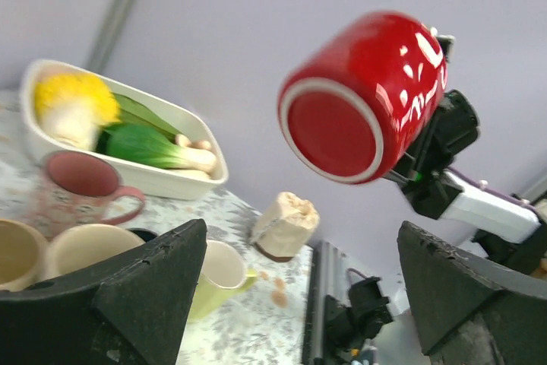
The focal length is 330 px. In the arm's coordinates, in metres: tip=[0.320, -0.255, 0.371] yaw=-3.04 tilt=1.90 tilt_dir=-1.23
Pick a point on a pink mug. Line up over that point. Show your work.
Pink mug: pixel (87, 179)
Where the gripper would land: below the image
Gap right in the image ≈ -0.169 m
Gap up in the image ≈ 0.263 m
Image right, in the arm's axes = (cos(yaw), sin(yaw)) = (cos(-3.04), sin(-3.04)) = (-0.995, -0.101)
Image up, in the arm's axes = (-sin(yaw), cos(yaw)) = (0.101, -0.995)
Move = gap right · image right + gap up · image up = -0.169 · (-0.995, -0.101) + 0.263 · (0.101, -0.995) = (0.195, -0.245) m
Goal = tip + move = (0.320, -0.255) + (0.195, -0.245) = (0.515, -0.500) m
Length of the move = √(0.195² + (-0.245)²) = 0.313 m
Lined up already (within 0.02 m)? 0.313 ≥ 0.02, so no
